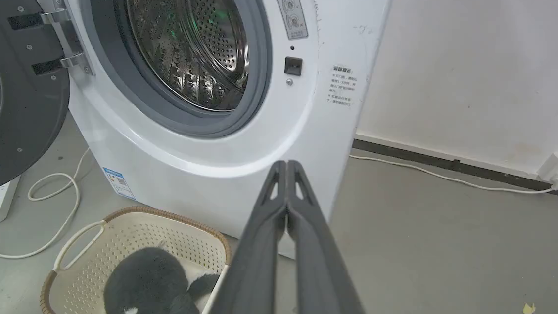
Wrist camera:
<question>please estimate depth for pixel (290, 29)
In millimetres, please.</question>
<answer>Seen from the camera, pixel (290, 29) lies at a depth of 290 mm.</answer>
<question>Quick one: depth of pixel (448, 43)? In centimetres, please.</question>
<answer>Pixel (448, 43) has a depth from the camera of 65.7 cm.</answer>
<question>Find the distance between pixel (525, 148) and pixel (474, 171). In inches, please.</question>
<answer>The real-world distance between pixel (525, 148) and pixel (474, 171) is approximately 6.2 in.</answer>
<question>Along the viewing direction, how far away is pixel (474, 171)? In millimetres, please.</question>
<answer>Pixel (474, 171) appears at a camera distance of 826 mm.</answer>
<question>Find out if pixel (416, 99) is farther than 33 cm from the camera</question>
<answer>yes</answer>
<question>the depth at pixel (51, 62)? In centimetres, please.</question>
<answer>The estimated depth of pixel (51, 62) from the camera is 40.5 cm.</answer>
